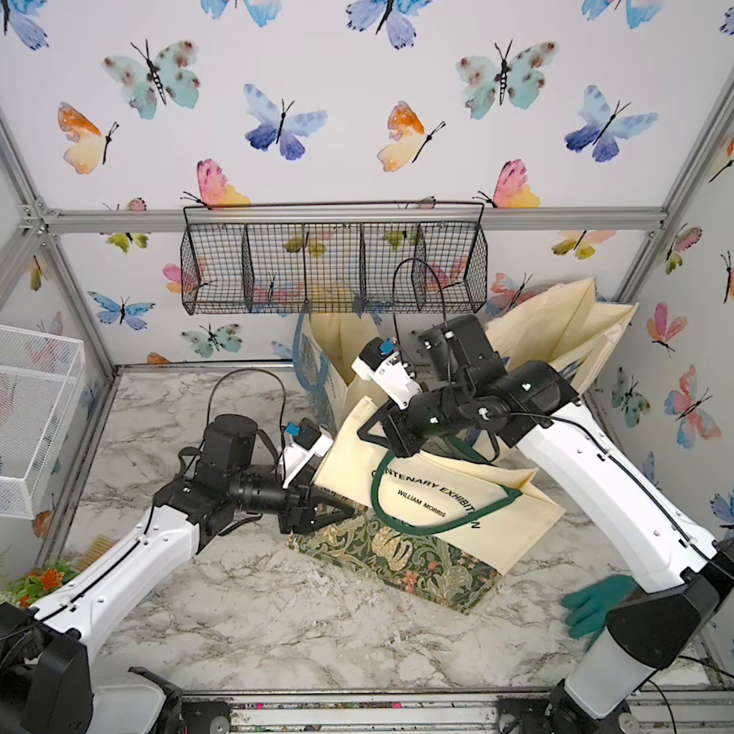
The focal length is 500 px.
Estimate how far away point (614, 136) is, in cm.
86.8
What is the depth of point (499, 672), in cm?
81.0
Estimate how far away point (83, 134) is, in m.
0.857
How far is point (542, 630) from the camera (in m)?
0.852
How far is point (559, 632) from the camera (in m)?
0.841
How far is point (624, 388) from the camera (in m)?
1.134
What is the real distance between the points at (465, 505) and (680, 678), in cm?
46.3
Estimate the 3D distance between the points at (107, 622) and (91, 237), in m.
0.812
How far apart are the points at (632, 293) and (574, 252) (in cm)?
15.8
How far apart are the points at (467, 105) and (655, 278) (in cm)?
53.7
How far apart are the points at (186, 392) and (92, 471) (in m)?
0.273
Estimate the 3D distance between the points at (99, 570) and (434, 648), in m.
0.577
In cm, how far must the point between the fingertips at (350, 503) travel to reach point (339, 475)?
4.3
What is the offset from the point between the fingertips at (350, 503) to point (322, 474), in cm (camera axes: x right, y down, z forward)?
-3.9, -4.2, -0.5
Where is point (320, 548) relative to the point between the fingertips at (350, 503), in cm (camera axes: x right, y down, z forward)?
-4.3, 6.8, 1.1
